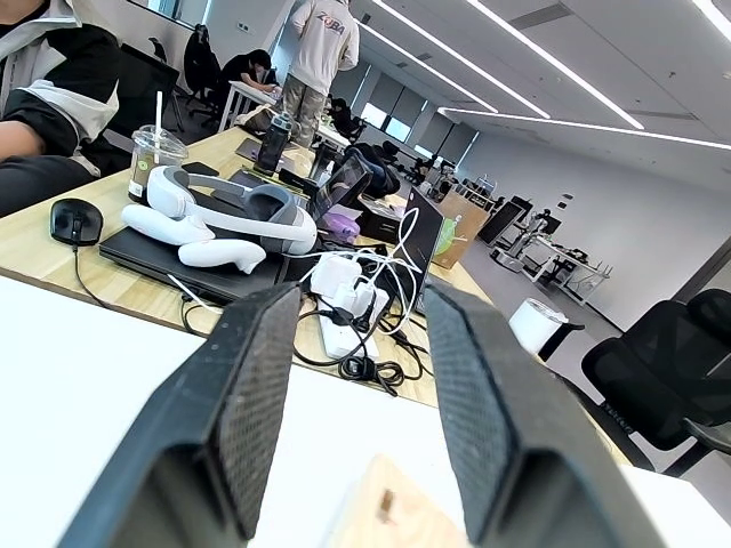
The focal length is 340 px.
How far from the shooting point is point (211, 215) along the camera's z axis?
0.549 m

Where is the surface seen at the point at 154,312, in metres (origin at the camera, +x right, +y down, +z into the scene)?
(-0.269, 0.035, 0.445)

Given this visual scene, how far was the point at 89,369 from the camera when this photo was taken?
33.6 cm

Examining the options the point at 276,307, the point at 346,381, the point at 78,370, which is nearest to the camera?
the point at 276,307

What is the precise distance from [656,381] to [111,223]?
5.860 ft

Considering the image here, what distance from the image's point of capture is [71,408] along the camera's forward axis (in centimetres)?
29.9

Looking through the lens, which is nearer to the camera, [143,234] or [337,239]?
[143,234]

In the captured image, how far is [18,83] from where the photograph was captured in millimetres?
687

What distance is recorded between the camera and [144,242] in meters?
0.515

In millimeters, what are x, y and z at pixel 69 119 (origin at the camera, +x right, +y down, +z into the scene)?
(-597, -334, 693)

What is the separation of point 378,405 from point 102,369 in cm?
32.5

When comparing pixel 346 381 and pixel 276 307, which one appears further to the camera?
pixel 346 381

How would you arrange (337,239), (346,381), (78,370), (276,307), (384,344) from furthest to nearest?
1. (337,239)
2. (384,344)
3. (346,381)
4. (78,370)
5. (276,307)

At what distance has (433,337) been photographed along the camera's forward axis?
90 mm

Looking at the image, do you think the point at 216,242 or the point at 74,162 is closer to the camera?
the point at 216,242

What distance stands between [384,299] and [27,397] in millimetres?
463

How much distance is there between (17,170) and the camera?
57.7 centimetres

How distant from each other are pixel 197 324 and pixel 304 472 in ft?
0.784

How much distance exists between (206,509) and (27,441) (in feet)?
1.059

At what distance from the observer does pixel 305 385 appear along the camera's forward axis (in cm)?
45.4

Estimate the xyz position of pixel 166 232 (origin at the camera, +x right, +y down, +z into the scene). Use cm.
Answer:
(-29.1, -7.7, 51.0)

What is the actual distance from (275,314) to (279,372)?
0.014 meters

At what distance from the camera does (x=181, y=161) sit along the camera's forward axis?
2.103ft
